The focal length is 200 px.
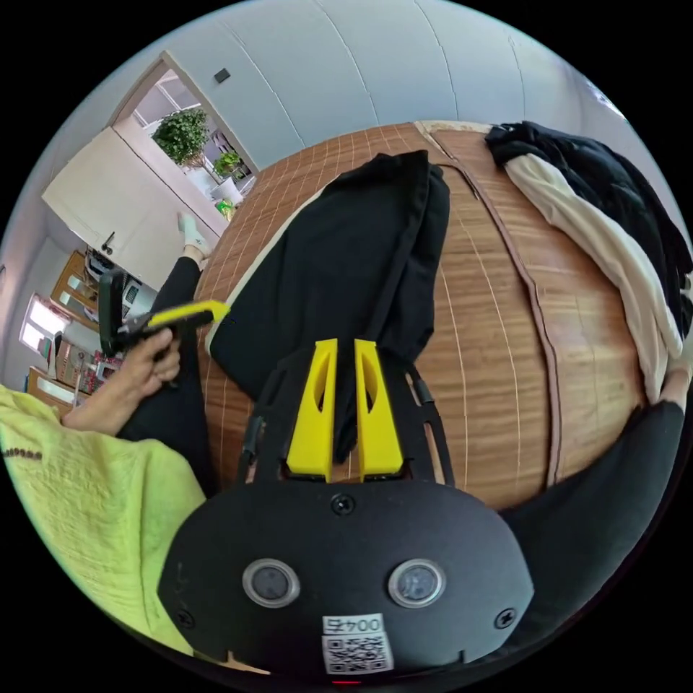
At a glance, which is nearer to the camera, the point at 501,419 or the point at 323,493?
the point at 323,493

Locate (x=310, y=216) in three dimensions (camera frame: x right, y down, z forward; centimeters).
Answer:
(-8.8, -31.2, 39.3)

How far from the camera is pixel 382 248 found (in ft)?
0.984

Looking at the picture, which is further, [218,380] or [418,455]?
[218,380]

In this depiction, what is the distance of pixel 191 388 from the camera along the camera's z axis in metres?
0.344

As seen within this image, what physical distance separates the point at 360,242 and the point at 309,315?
0.156 metres

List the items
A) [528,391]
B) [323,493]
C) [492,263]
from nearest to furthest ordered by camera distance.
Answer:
[323,493] → [528,391] → [492,263]

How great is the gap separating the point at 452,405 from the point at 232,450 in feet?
1.169

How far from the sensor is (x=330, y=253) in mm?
335

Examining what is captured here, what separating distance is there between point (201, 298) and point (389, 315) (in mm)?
533

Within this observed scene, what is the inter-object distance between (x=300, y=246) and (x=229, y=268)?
0.803 ft

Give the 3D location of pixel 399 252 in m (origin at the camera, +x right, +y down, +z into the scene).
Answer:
(0.078, -0.158, 0.287)

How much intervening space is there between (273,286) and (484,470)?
0.431m

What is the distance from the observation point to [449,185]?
0.319m

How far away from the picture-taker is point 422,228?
284mm

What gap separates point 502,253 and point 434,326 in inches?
6.98

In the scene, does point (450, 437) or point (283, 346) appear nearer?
point (450, 437)

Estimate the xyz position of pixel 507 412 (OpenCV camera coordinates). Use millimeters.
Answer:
(179, 67, 182)

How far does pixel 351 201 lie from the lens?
14.41 inches

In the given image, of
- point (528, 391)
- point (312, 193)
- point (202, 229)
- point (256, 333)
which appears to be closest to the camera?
point (528, 391)

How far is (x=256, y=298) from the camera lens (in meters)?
0.354

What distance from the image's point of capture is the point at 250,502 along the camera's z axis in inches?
1.72

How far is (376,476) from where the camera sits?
0.060 meters
